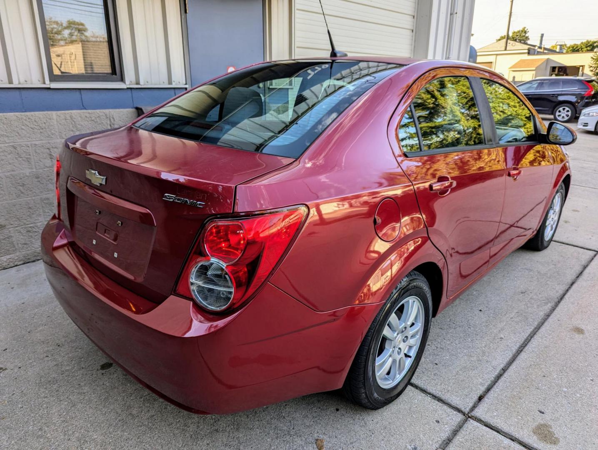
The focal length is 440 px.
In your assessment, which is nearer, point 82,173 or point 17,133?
point 82,173

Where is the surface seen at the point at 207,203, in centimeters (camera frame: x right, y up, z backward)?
(-31, 7, -149)

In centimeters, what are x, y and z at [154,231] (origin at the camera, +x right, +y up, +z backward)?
(-53, -2, -163)

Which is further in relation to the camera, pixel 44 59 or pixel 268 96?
pixel 44 59

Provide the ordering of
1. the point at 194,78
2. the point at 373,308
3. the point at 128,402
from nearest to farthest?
the point at 373,308 → the point at 128,402 → the point at 194,78

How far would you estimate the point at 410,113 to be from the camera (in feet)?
7.07

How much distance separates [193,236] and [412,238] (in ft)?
3.27

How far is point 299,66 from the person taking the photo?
2.56m

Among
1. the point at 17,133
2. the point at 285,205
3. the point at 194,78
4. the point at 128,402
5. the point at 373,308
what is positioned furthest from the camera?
the point at 194,78

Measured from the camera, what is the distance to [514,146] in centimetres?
298

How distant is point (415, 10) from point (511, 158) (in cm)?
682

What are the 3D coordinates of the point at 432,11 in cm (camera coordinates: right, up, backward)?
(256, 410, -849)

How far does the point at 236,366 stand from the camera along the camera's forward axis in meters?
1.55

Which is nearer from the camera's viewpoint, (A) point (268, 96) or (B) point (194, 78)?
(A) point (268, 96)

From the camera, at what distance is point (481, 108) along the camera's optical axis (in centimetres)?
274

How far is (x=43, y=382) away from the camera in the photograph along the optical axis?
2355 millimetres

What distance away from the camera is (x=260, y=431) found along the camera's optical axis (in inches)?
81.2

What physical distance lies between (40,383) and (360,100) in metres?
2.20

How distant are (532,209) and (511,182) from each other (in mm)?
693

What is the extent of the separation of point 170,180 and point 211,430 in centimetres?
122

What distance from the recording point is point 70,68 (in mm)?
4141

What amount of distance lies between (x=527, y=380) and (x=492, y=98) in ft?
5.72

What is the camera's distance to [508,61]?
44344mm
